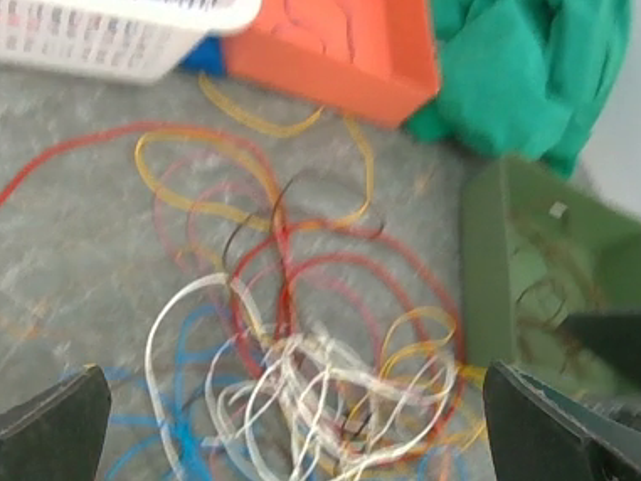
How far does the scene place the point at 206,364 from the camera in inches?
16.28

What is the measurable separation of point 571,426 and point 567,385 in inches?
16.90

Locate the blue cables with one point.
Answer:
[182, 451]

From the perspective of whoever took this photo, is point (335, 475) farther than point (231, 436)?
Yes

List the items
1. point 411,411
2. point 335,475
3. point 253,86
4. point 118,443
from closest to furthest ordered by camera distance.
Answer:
1. point 118,443
2. point 335,475
3. point 411,411
4. point 253,86

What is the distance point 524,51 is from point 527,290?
208 mm

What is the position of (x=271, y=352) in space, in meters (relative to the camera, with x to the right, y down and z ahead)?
(-0.033, 0.076, 0.439)

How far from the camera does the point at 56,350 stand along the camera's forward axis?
1.221 ft

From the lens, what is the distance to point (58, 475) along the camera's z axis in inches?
4.48

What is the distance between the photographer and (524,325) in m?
0.584

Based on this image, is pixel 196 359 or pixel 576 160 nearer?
pixel 196 359

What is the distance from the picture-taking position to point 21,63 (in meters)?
0.433

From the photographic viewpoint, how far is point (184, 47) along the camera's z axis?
1.384 feet

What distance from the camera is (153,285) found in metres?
0.423

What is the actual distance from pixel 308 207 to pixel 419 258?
0.353 ft

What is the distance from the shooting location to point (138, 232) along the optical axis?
17.14 inches

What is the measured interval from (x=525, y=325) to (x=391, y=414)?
7.16 inches

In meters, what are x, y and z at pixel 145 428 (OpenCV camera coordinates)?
(-0.103, 0.110, 0.377)
